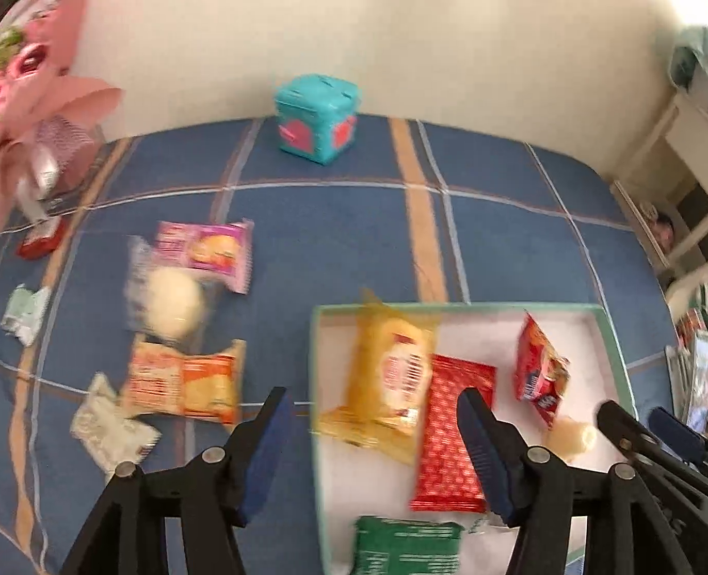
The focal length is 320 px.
Q1. what depth is the point at column 250, row 221 at
In cm, please.
A1. 29.7

Q2. Does the point at column 342, row 136 appear deeper in the image than the point at column 481, row 360? Write 1 for yes and 0 for no.
A2. 1

Q3. The point at column 568, row 445 — depth in cm?
A3. 18.6

